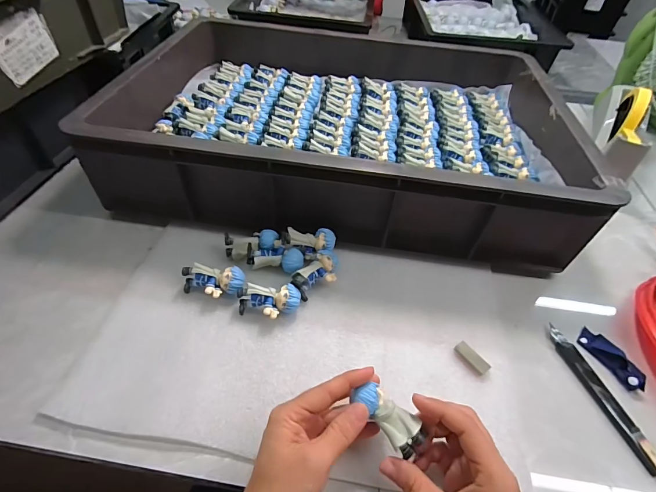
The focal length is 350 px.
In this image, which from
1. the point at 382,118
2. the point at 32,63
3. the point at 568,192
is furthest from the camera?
the point at 382,118

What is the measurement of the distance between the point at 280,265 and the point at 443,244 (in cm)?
19.4

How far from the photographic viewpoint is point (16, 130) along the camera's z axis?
0.439 metres

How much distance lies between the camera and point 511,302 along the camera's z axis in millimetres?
410

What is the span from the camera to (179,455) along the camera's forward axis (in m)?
0.288

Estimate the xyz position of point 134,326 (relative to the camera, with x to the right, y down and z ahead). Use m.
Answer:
(-0.195, 0.082, 0.358)

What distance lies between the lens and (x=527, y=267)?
1.422ft

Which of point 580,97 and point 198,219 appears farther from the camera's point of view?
point 580,97

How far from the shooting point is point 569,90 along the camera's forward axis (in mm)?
801

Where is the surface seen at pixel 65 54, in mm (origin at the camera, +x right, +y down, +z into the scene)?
(-335, -245, 454)

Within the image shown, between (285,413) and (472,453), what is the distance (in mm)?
132

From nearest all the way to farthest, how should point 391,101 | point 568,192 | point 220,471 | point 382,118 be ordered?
point 220,471, point 568,192, point 382,118, point 391,101

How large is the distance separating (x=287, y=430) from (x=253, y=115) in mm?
442

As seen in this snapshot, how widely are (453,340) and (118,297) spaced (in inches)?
14.03

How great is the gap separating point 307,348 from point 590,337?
0.300 metres

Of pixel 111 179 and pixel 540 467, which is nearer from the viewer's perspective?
pixel 540 467

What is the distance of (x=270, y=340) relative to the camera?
14.05 inches

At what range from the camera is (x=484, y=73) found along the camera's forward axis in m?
0.629

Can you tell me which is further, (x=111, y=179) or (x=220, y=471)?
(x=111, y=179)

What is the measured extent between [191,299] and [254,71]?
46.2cm

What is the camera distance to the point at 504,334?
37.6 centimetres

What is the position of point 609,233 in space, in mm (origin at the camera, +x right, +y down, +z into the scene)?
(398, -18, 502)

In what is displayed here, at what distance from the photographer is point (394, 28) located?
1.177 meters
